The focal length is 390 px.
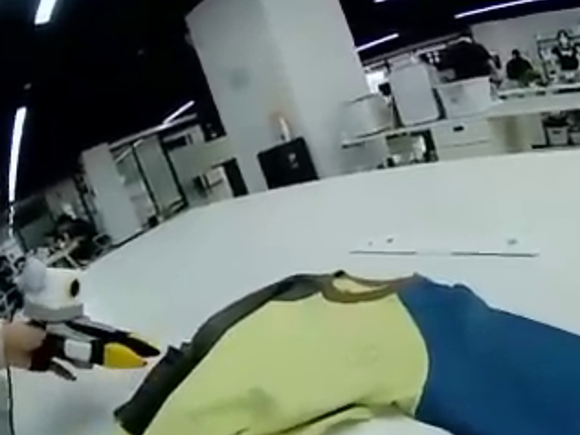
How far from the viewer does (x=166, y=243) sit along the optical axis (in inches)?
54.17

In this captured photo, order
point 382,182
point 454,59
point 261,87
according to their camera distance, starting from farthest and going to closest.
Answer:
1. point 454,59
2. point 261,87
3. point 382,182

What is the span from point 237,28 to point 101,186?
11.631 feet

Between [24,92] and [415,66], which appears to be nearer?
[415,66]

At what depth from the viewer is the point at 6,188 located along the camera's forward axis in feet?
16.012

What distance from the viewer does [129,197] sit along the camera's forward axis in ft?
18.627

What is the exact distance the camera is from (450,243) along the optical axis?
1.686 ft

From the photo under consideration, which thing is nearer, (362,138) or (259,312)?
(259,312)

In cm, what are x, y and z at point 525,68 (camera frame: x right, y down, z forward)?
(330.9, -232.0, 459.6)

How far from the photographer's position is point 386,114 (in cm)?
273.6

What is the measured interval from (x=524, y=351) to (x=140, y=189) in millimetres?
6120

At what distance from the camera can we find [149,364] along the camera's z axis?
1.542ft

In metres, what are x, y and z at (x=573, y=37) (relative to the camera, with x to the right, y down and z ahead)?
(4.089, -2.952, 4.225)

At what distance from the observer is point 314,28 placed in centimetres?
311.1

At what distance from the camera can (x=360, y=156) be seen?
3.260 metres

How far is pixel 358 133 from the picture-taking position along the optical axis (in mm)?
2848

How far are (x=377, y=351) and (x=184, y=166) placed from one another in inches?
231.57

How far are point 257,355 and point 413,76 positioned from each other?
240.8 centimetres

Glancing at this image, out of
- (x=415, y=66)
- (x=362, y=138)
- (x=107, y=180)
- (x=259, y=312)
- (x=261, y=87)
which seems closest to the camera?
(x=259, y=312)

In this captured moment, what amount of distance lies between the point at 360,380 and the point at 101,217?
19.069ft

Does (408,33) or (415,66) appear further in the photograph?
(408,33)

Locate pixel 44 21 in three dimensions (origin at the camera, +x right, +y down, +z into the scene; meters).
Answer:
(-1.772, -1.512, 2.149)

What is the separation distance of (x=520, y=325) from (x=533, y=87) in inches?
208.64
